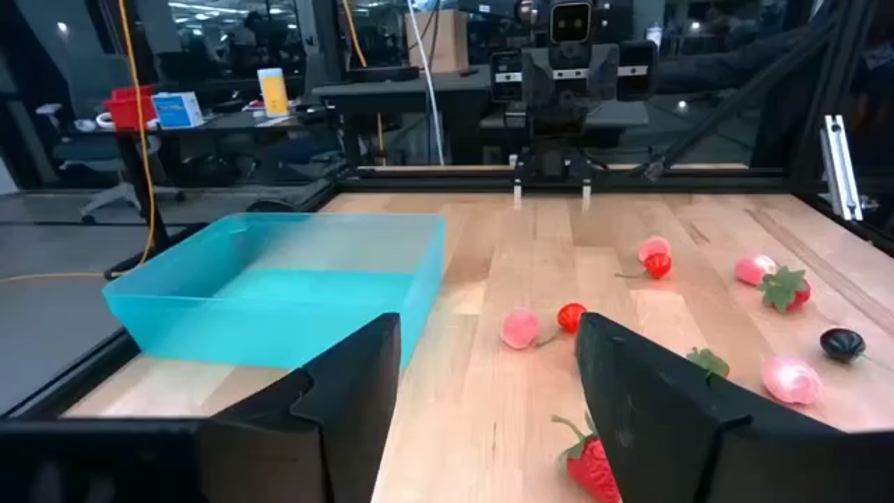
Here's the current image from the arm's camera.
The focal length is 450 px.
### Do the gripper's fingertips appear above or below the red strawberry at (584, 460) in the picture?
above

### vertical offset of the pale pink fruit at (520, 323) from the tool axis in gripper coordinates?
down 120 mm

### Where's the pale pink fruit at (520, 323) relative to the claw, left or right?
right

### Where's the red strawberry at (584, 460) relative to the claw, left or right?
right

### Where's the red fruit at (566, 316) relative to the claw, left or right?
right

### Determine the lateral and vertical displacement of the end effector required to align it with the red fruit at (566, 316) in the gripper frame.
right 86 mm, down 122 mm

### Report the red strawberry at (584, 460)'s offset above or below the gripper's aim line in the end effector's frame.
down 131 mm

